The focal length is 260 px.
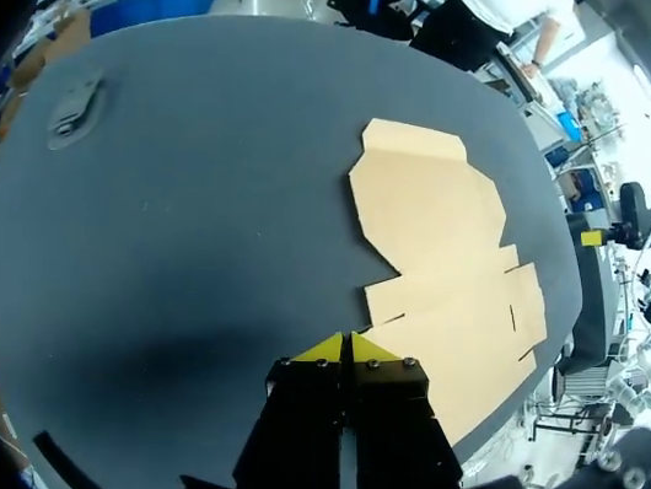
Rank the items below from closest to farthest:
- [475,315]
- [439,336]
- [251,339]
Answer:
[251,339], [439,336], [475,315]

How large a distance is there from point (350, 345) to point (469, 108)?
0.52 m

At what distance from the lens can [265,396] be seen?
0.17 m

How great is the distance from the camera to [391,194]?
0.26 meters

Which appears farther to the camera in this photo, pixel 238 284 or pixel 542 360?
pixel 542 360

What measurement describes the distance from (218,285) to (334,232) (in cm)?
11.0

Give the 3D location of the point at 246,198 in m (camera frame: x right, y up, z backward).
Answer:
(-0.068, 0.039, -0.211)

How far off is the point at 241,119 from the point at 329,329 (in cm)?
21.4

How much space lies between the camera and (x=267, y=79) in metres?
0.25

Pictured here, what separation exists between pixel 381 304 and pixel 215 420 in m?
0.18

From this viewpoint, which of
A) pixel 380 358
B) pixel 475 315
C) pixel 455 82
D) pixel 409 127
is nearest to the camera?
pixel 380 358

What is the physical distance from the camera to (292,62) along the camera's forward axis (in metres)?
0.27

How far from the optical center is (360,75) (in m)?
0.31

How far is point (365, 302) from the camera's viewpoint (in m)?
0.22

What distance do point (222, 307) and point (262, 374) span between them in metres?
0.06

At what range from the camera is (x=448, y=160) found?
32.1 centimetres

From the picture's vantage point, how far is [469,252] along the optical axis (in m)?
0.29

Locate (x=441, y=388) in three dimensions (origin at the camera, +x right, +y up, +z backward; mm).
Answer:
(121, -156, -226)

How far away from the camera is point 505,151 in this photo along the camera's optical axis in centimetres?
41.7

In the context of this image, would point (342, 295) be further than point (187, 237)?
Yes

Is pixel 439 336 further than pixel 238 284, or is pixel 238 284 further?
pixel 439 336

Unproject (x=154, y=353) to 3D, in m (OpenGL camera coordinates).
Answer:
(-0.133, -0.082, -0.153)

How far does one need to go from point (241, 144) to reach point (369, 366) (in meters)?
0.22
